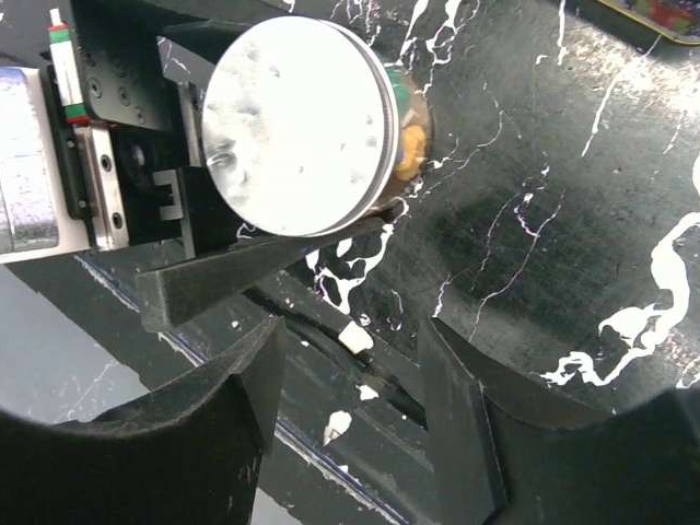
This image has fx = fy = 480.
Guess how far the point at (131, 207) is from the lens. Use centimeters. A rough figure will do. Around 18 cm
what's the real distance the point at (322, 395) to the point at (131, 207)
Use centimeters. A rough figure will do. Around 16 cm
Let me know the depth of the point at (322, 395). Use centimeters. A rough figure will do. Around 29 cm
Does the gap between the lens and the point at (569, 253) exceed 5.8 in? Yes
